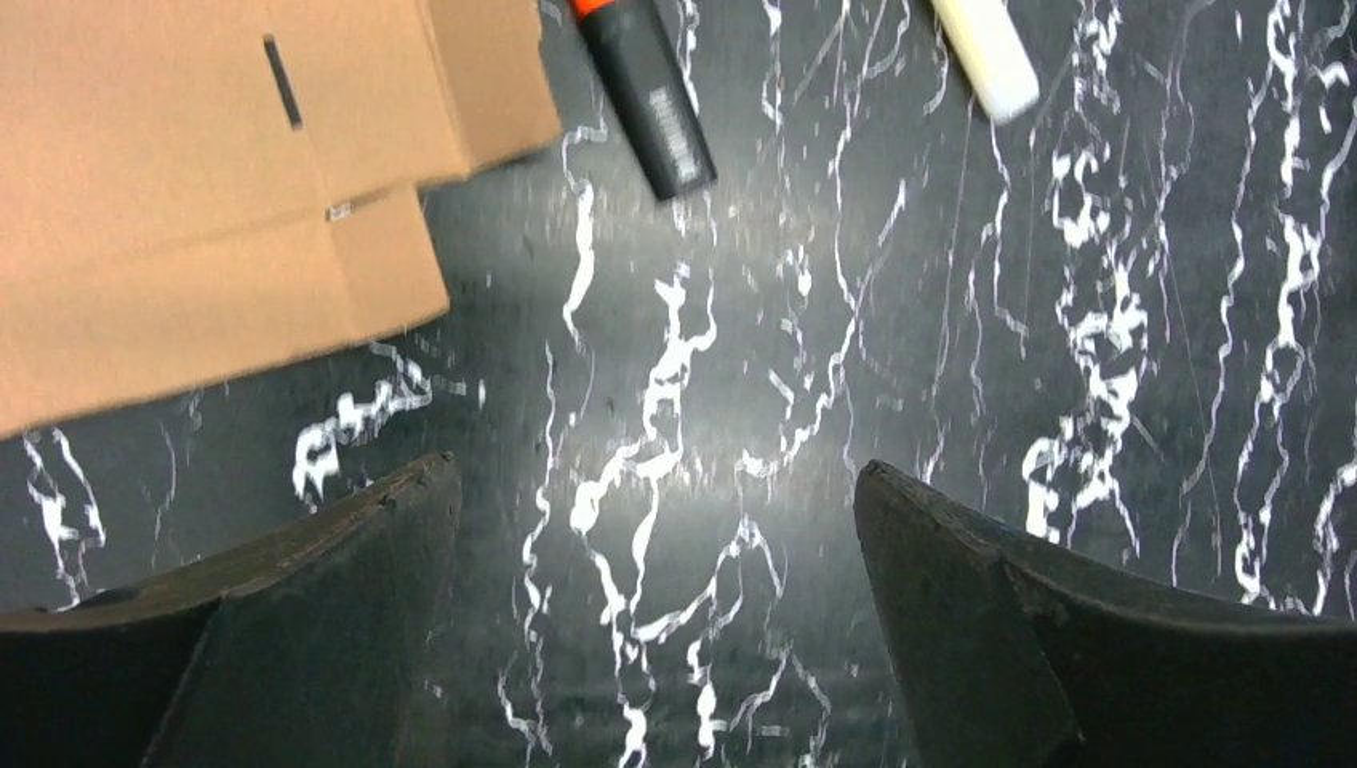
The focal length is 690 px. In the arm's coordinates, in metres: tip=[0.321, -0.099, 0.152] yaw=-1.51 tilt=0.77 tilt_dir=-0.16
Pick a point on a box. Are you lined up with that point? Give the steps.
Box: at (228, 132)
Where the gripper would land if it went straight down: (588, 390)
Offset right in the image ~ -0.125 m
Offset up in the image ~ 0.094 m
Image right, in the arm's axes = (cos(yaw), sin(yaw)) = (cos(-1.51), sin(-1.51)) = (0.061, -0.998)
Image up, in the arm's axes = (-sin(yaw), cos(yaw)) = (0.998, 0.061)
Move = offset right * image right + offset up * image up = -0.125 * (0.061, -0.998) + 0.094 * (0.998, 0.061) = (0.086, 0.130) m
Target = tip + move = (0.321, -0.099) + (0.086, 0.130) = (0.407, 0.031) m
Length of the move = sqrt(0.086**2 + 0.130**2) = 0.156 m
Lined up (within 0.02 m)? 0.156 >= 0.02, so no
